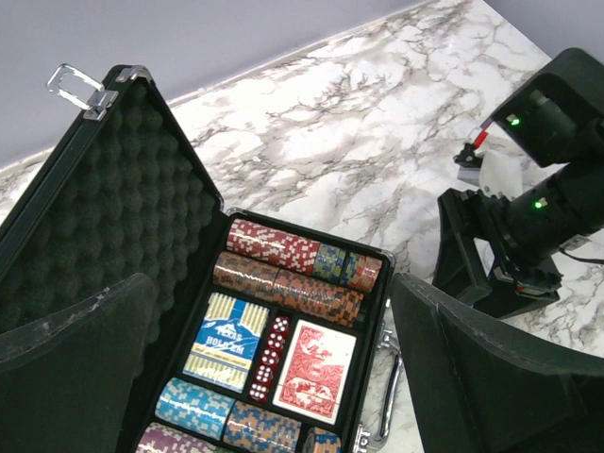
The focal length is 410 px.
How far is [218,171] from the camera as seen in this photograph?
1.823 feet

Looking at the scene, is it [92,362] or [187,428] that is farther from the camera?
[187,428]

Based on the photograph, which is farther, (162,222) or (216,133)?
(216,133)

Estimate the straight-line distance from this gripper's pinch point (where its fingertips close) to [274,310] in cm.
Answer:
30.9

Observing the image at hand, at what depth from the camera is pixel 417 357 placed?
12.1cm

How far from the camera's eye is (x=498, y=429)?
7.6 cm

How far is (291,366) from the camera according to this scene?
42.3cm

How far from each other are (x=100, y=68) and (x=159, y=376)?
15.12 inches

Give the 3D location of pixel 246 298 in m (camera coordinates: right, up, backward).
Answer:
(-0.062, -0.080, -0.453)

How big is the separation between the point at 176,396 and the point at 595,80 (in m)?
0.430

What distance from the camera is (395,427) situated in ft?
1.389

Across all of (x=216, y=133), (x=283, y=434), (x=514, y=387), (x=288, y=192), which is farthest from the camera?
(x=216, y=133)

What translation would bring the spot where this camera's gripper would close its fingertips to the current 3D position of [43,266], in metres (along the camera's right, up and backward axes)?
(-0.167, -0.007, -0.126)

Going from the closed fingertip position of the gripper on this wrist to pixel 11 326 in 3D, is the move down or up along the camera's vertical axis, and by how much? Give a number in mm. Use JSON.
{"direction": "down", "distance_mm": 44}

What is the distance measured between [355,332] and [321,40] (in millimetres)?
484

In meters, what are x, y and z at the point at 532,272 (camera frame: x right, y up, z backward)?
(0.196, -0.039, -0.349)

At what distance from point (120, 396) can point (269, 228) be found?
358 mm

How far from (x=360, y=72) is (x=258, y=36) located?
16.7 centimetres

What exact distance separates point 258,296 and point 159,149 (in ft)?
0.605

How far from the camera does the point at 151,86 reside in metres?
0.332

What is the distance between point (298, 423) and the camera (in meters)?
0.389

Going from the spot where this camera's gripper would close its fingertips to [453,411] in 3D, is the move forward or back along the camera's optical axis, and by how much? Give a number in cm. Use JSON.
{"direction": "back", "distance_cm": 5.3}

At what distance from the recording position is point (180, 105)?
60.6cm

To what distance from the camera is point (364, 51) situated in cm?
66.8

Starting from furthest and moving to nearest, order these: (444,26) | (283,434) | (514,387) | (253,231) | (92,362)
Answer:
(444,26)
(253,231)
(283,434)
(92,362)
(514,387)

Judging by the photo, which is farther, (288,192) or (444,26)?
(444,26)

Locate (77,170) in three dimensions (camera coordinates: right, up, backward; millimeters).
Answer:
(-160, 40, -287)
